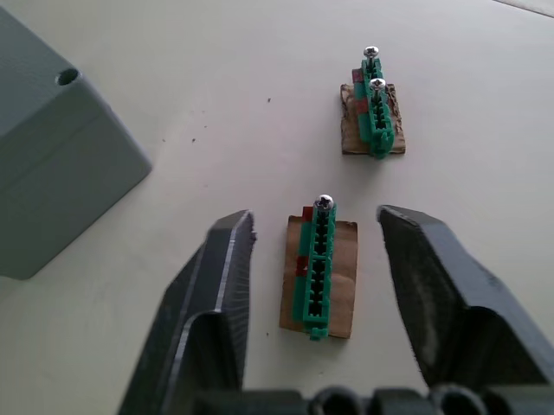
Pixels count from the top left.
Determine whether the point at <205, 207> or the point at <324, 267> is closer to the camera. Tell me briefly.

Closer: the point at <324, 267>

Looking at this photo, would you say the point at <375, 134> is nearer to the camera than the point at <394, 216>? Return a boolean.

false

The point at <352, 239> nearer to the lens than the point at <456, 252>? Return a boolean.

false

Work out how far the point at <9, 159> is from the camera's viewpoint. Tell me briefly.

It's 10.5cm away.

